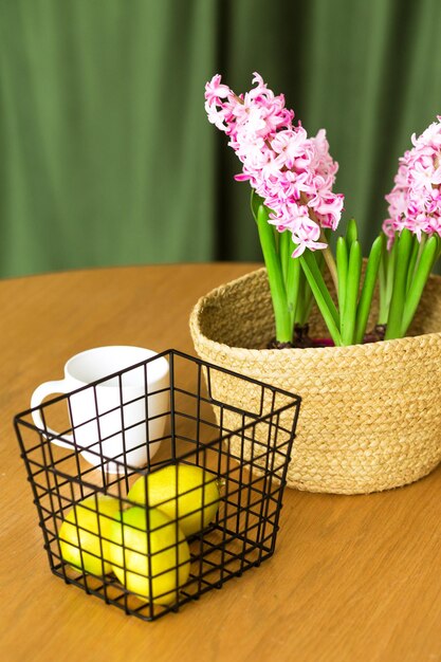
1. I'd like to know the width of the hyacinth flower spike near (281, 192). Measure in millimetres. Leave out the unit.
64
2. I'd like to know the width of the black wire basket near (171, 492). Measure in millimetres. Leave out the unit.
168
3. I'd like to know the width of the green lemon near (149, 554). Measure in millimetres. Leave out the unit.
53
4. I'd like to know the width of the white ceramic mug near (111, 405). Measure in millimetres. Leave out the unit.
99
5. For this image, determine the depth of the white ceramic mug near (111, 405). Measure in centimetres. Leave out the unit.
111.8
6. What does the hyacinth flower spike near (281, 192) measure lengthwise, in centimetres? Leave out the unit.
20.7
